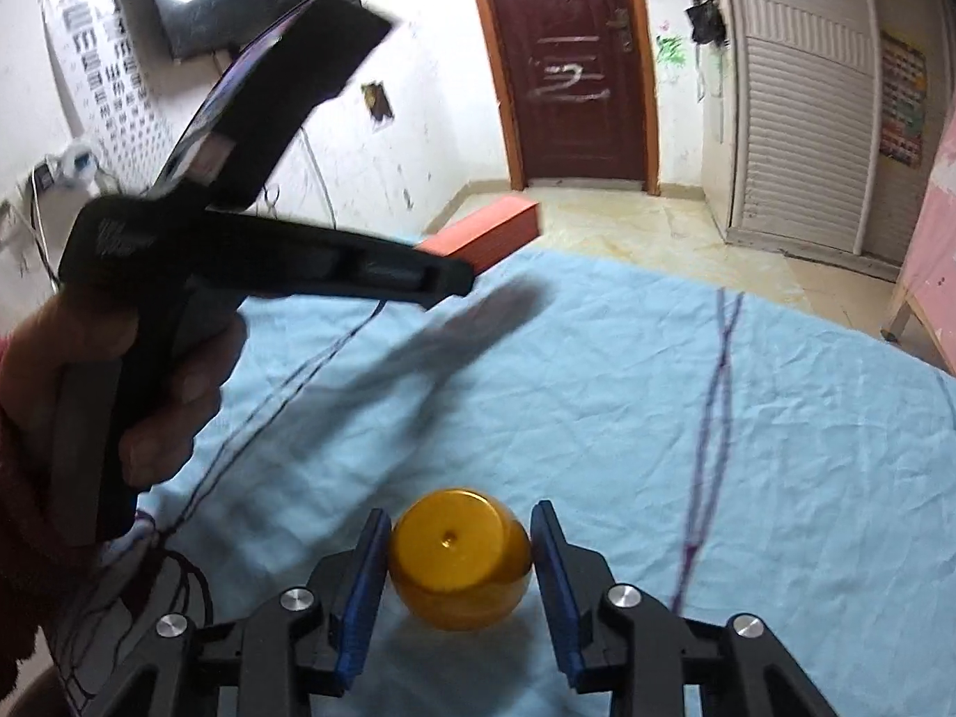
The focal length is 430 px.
<question>How far should the jaws open to grab the yellow round cap at (x=456, y=565)?</question>
<answer>Around 1.5 inches.</answer>
<question>nearer the camera? the brown door at (x=574, y=57) or the yellow round cap at (x=456, y=565)</question>
<answer>The yellow round cap.</answer>
<question>Which one is more distant from the lens: the blue cloth at (x=630, y=437) or the orange box at (x=491, y=231)?</question>
<answer>The orange box.</answer>
